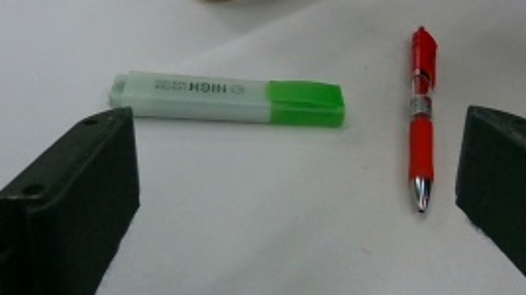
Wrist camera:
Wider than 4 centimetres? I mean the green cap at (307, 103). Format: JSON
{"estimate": false}

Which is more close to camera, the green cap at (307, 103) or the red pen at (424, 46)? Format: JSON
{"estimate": "green cap"}

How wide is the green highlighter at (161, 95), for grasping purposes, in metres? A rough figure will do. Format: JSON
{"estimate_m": 0.02}

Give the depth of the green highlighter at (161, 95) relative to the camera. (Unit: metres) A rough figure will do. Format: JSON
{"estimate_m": 0.22}

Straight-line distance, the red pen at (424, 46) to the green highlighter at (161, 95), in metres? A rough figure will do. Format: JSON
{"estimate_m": 0.17}

